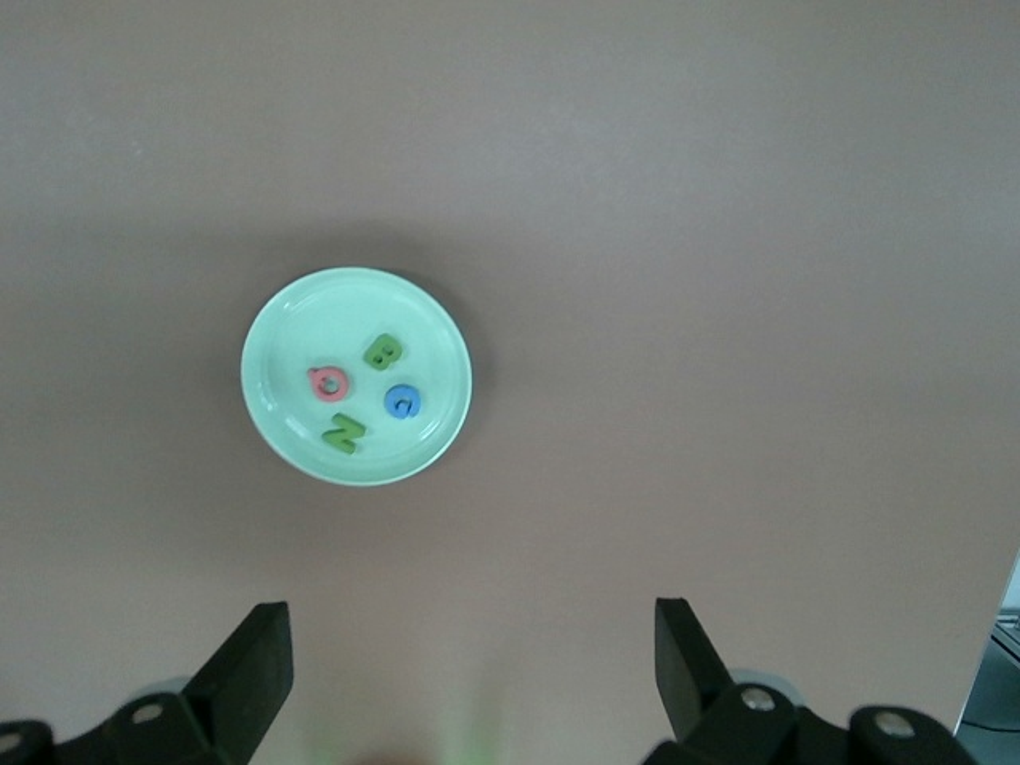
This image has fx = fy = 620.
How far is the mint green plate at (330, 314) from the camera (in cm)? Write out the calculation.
Actual size ≈ 19.7 cm
Edges: (241, 376), (470, 376)
Apparent size = 470 - 241 = 229 px
Depth = focal length · actual size / apparent size = 620 · 19.7 / 229 = 53.3 cm
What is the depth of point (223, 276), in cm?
53.1
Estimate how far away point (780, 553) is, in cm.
64.2
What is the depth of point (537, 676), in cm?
67.0
